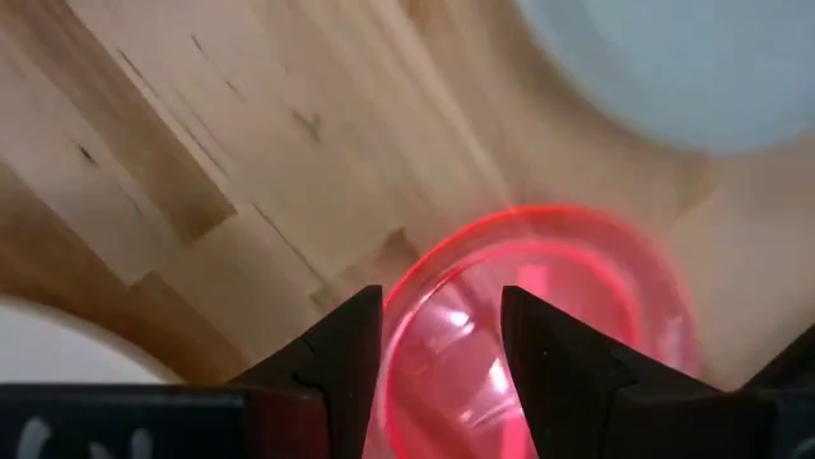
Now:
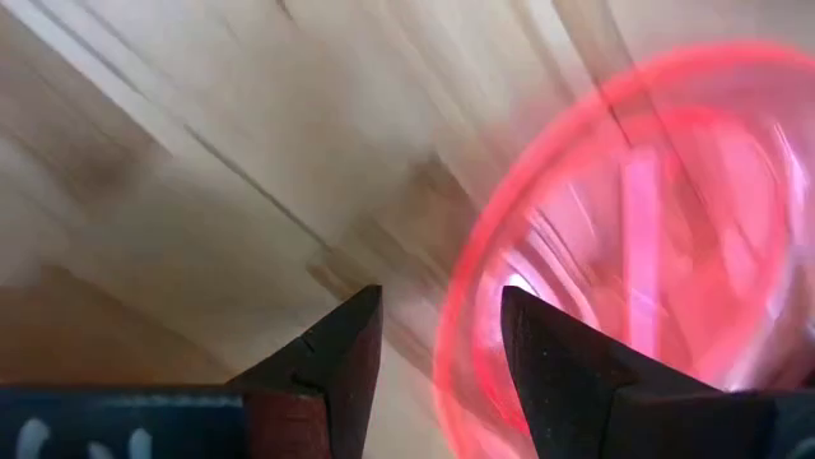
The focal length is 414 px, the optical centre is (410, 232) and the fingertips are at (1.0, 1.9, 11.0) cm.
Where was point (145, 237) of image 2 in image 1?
[215, 265]
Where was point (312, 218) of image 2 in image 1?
[318, 263]
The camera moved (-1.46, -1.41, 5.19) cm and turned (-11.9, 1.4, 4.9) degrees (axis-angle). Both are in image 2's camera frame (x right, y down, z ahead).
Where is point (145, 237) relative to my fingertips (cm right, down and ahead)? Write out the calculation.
Same point in image 1: (215, 265)
Lens distortion: small
With the camera's turn undone = (215, 265) rotated by (11.9, -1.4, -4.9) degrees = (202, 196)
Disparity in x = 202 - 145 = 57 px
Pixels from centre = 202 - 410 = -208 px
Depth = (focal length · move right - pixels from centre · move ahead) / disparity = (414 · (-1.46) - (-208) · 5.19) / 57 = (-604.44 - (-1079.52)) / 57 = 475.08 / 57 = 8.3 cm
Right of the camera = (x - centre x) · depth / focal length = (145 - 410) · 8.3 / 414 = -5.3 cm
Down from the camera = (y - centre y) · depth / focal length = (237 - 232) · 8.3 / 414 = 0.1 cm
From the fingertips = (right, down, depth) - fingertips = (-5.3, 0.1, 8.3) - (1.0, 1.9, 11.0) = (-6.3, -1.8, -2.7) cm
Between the fingers? no
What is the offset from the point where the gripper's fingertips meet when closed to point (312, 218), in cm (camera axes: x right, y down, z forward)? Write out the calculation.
Same point in image 1: (318, 263)
Lens distortion: small
With the camera's turn undone = (318, 263) rotated by (11.9, -1.4, -4.9) degrees = (306, 185)
Disparity in y = 185 - 218 = -33 px
Pixels from centre = 185 - 232 = -47 px
Depth = (focal length · move down - pixels from centre · move ahead) / disparity = (414 · (-1.41) - (-47) · 5.19) / (-33) = (-583.74 - (-243.93)) / (-33) = -339.81 / (-33) = 10.3 cm
Right of the camera = (x - centre x) · depth / focal length = (312 - 410) · 10.3 / 414 = -2.4 cm
Down from the camera = (y - centre y) · depth / focal length = (218 - 232) · 10.3 / 414 = -0.3 cm
From the fingertips = (right, down, depth) - fingertips = (-2.4, -0.3, 10.3) - (1.0, 1.9, 11.0) = (-3.4, -2.2, -0.7) cm
Between the fingers? no
